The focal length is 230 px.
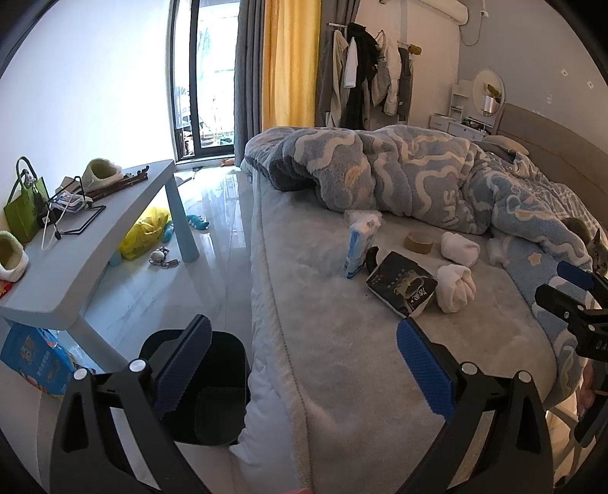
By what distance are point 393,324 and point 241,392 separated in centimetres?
49.7

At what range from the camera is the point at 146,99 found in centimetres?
118.3

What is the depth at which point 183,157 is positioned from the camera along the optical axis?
2.075 m

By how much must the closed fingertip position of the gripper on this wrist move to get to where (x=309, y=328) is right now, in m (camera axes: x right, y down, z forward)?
(0.008, 0.046, 0.106)

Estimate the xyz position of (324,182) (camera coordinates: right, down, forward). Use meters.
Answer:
(0.037, -0.117, 0.379)

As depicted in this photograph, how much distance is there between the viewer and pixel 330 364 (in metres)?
0.203

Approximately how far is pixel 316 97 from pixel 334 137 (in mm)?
1615

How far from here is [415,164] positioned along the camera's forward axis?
1.394 ft

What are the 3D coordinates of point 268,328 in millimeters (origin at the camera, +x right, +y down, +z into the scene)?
(-38, 86, 253)

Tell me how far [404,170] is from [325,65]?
61.01 inches

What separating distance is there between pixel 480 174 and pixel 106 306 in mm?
1380

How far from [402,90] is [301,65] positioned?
88.4 cm

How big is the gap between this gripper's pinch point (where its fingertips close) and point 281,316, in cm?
13.4

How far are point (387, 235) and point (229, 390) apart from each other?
554 millimetres

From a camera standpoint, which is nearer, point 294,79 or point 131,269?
point 131,269

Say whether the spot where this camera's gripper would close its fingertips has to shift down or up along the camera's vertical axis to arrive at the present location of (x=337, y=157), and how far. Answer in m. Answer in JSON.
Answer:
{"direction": "up", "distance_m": 0.193}

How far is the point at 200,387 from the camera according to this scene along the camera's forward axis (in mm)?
530

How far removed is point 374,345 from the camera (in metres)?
0.214

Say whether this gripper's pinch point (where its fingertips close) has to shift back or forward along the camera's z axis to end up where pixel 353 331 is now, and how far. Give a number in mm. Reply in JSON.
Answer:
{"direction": "forward", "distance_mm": 98}

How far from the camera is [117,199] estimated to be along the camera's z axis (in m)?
0.474

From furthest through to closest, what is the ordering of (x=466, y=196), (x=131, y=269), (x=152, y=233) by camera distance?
(x=152, y=233), (x=131, y=269), (x=466, y=196)

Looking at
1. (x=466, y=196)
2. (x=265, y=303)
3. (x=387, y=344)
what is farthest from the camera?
(x=466, y=196)

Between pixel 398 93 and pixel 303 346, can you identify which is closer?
pixel 303 346

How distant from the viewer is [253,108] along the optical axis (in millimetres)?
1623

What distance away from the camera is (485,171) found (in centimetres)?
43.1

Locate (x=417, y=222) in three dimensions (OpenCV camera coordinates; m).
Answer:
(0.242, -0.063, 0.449)

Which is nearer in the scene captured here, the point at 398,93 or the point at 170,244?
the point at 170,244
